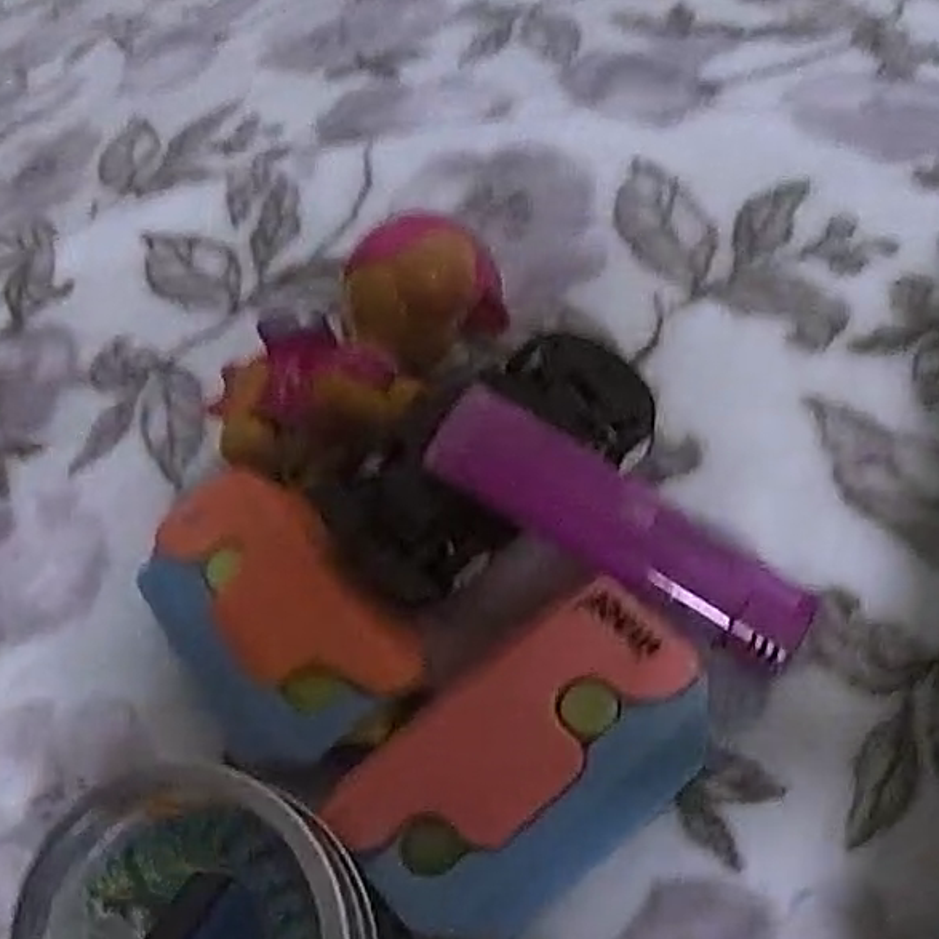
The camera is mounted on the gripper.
1. Which sideways nudge to the purple cylindrical tube is the risky one with the pink helmet nearby, right or left from the camera's view?
Left.
2. Which side edge of the image does the pink helmet manage to be nearer to than the purple cylindrical tube, right or left?
Left.
